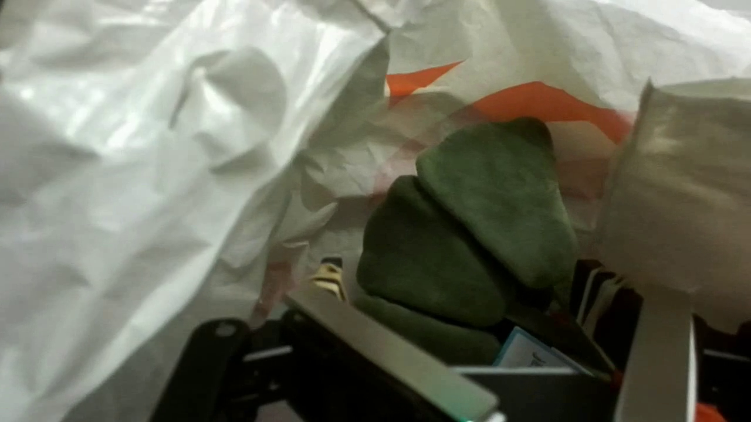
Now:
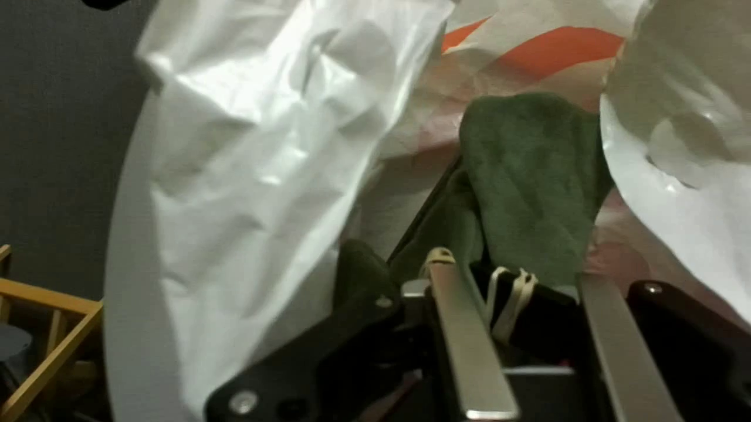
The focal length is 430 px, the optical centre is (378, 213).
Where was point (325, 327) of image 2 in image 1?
on the gripper
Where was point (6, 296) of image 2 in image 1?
out of view
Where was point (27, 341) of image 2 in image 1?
out of view
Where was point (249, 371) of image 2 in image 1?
on the gripper
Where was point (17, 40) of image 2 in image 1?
out of view
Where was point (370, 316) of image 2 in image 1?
on the gripper
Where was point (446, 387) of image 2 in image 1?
on the gripper
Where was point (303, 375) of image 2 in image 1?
on the gripper
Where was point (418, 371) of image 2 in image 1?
on the gripper
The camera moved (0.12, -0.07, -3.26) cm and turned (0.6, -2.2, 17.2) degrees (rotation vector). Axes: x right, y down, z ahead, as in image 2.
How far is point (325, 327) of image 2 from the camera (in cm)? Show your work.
In image 1: it moves with the camera, so can't triangulate
Estimated depth ≈ 10.4 cm
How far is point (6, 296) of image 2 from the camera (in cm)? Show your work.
In image 1: out of view, so can't triangulate
Estimated depth ≈ 172.3 cm
